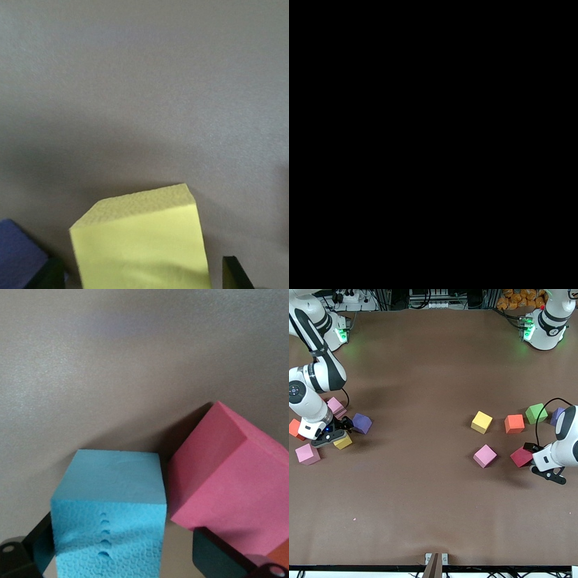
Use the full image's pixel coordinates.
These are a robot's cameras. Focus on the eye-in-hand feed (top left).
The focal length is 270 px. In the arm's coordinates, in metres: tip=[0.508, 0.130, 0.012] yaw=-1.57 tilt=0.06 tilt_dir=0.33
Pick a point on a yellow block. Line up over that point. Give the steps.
Yellow block: at (142, 265)
Where the gripper would land: (143, 260)
Error right in the picture ≈ 0.003 m
Error up in the picture ≈ 0.019 m
Picture right, in the arm's axes = (cos(yaw), sin(yaw)) = (cos(-1.57), sin(-1.57)) = (0.001, -1.000)
Picture up, in the arm's axes = (-sin(yaw), cos(yaw)) = (1.000, 0.001)
Move = error right · picture right + error up · picture up = 0.003 · (0.001, -1.000) + 0.019 · (1.000, 0.001) = (0.019, -0.003) m
Target = tip + move = (0.508, 0.130) + (0.019, -0.003) = (0.527, 0.127) m
Length of the move = √(0.019² + (-0.003)²) = 0.019 m
Already lined up (within 0.02 m)? 0.019 < 0.02, so yes
